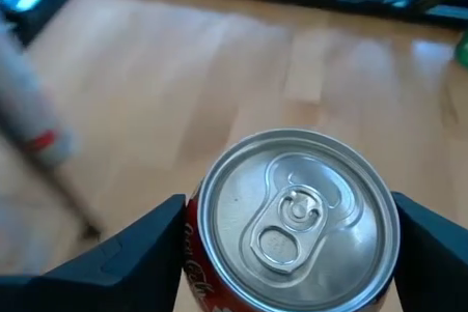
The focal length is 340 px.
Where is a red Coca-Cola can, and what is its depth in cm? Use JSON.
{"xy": [293, 232], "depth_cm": 8.5}
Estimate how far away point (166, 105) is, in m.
0.385
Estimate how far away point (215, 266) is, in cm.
8.1
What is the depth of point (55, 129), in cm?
31.3
